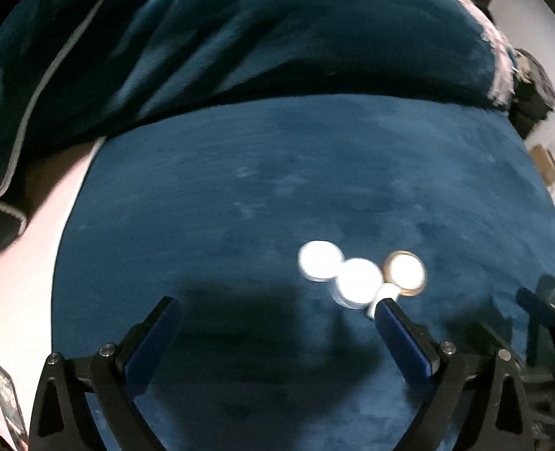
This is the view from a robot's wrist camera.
the depth at pixel (343, 134)? -> 243 millimetres
the depth at pixel (290, 263)? -> 170 millimetres
the depth at pixel (342, 157)? -> 225 millimetres
the depth at pixel (387, 230)? -> 190 millimetres
